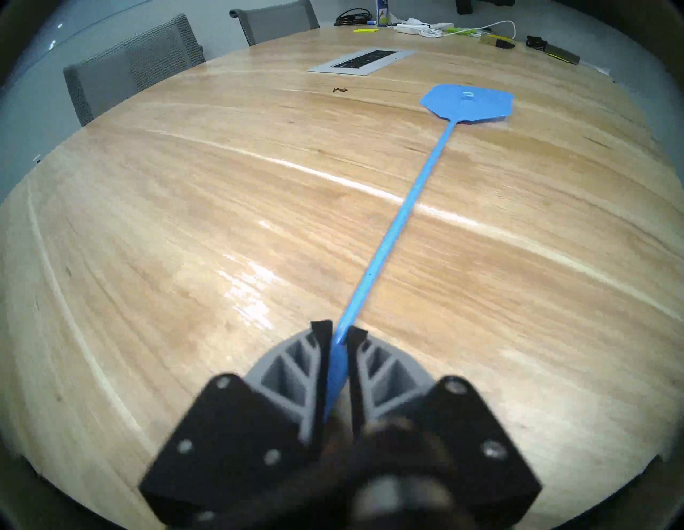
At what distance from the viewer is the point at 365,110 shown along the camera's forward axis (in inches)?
11.31

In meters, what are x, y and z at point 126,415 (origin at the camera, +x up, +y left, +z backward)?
(-0.073, 0.102, -0.101)

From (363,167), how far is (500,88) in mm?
306

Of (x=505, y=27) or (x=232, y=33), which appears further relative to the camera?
(x=232, y=33)

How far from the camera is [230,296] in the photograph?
140 mm

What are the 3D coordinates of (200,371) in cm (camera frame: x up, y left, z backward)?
(-5.1, 6.6, -11.5)

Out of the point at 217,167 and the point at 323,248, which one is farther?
the point at 217,167

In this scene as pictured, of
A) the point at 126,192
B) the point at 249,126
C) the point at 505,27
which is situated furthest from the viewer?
the point at 505,27

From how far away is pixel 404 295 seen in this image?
0.438 feet

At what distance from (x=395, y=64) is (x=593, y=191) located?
0.405m

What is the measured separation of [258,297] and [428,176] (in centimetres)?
15.3

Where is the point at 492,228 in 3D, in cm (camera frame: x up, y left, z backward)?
(2.2, -9.6, -15.8)

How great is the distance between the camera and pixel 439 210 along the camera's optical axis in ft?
0.564

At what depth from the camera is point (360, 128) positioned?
0.846 ft

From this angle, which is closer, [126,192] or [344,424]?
[344,424]

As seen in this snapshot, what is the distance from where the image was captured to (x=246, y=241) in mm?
167

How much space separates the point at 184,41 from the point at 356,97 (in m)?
0.849

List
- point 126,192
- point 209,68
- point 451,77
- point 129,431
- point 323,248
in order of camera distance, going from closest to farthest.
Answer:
point 129,431, point 323,248, point 126,192, point 451,77, point 209,68

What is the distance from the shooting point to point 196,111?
348mm

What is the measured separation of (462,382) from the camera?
0.077 meters

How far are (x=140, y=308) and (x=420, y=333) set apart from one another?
0.157 m

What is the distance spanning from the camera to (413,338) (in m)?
0.119

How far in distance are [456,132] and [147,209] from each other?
29.2cm
